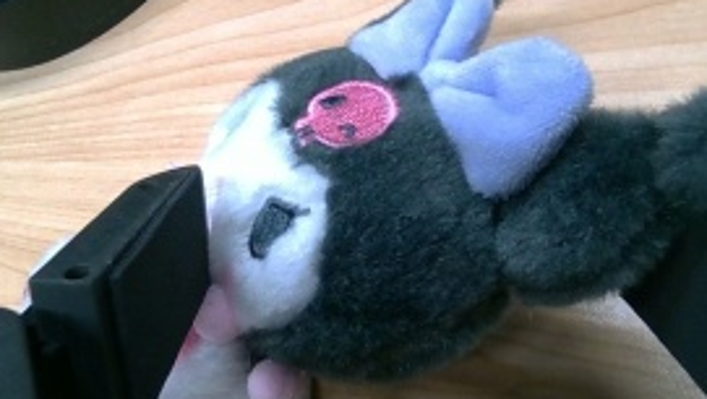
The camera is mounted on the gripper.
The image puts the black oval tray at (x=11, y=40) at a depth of 235mm.
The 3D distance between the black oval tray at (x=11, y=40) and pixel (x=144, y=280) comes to 213mm.
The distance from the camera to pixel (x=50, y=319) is 65mm.
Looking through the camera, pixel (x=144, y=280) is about 73mm away.
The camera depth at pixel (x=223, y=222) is 95mm.
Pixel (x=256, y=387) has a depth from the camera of 100mm.
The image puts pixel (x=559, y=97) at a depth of 77mm.
